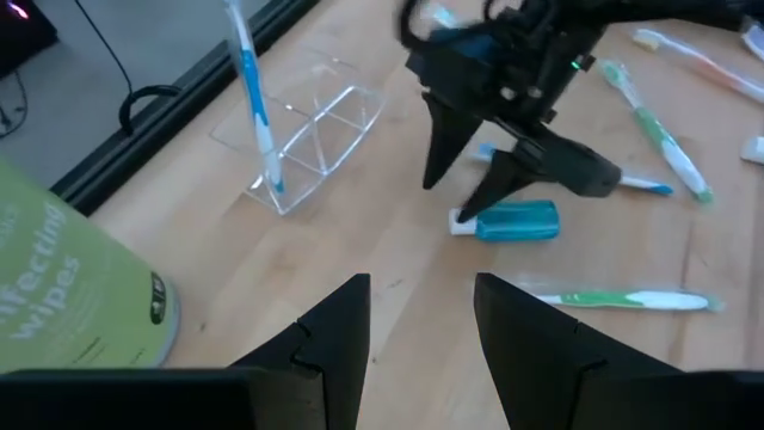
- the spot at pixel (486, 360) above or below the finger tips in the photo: below
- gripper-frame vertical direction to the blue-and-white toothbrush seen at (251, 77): up
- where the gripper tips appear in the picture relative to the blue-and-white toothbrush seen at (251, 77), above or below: below
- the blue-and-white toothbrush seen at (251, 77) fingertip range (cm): 26.1
